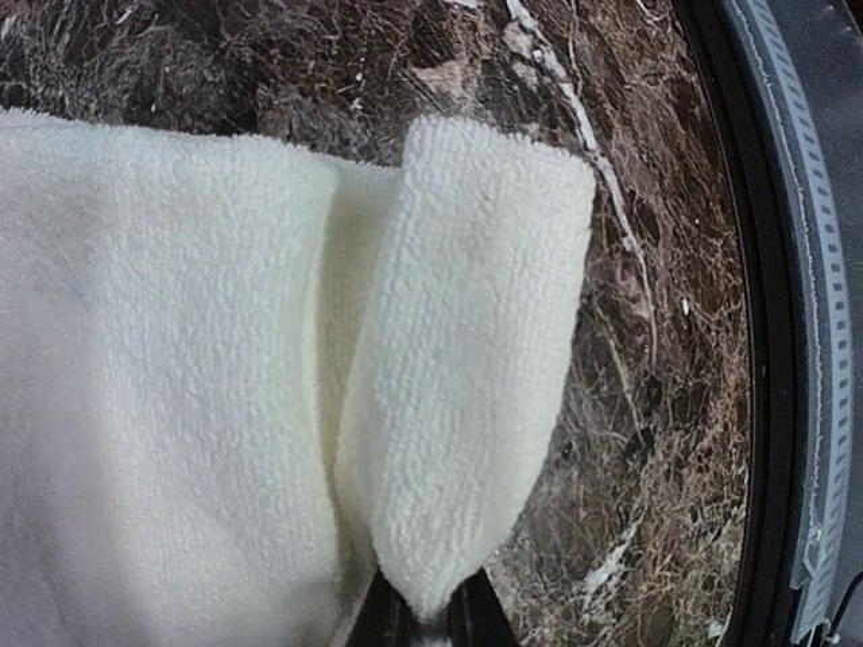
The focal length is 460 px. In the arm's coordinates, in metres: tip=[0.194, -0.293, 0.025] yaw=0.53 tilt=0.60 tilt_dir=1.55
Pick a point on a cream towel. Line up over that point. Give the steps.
Cream towel: at (283, 357)
Going straight down, the gripper lands at: (412, 548)
Error right in the image ≈ -0.030 m
Error up in the image ≈ 0.048 m
Image right, in the arm's axes = (cos(yaw), sin(yaw)) = (cos(0.53), sin(0.53)) = (0.863, 0.506)
Image up, in the arm's axes = (-sin(yaw), cos(yaw)) = (-0.506, 0.863)
Move = error right · image right + error up · image up = -0.030 · (0.863, 0.506) + 0.048 · (-0.506, 0.863) = (-0.050, 0.026) m
New position = tip + move = (0.194, -0.293) + (-0.050, 0.026) = (0.144, -0.267) m
Distance to move = √((-0.050)² + 0.026²) = 0.056 m
Lined up to begin with (within 0.02 m)? 0.056 ≥ 0.02, so no
